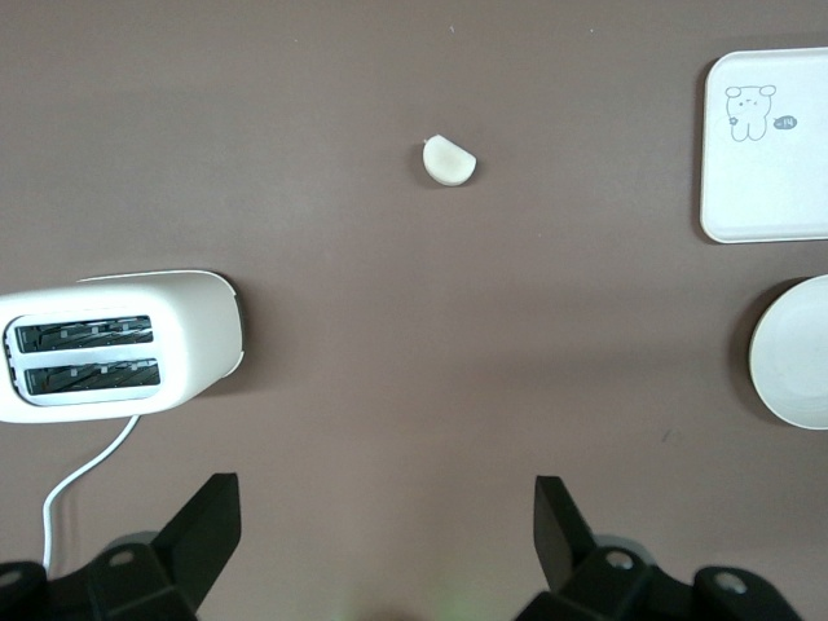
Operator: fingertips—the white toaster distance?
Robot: 17.0in
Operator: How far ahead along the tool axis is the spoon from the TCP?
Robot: I can't answer that: there isn't a spoon in the photo.
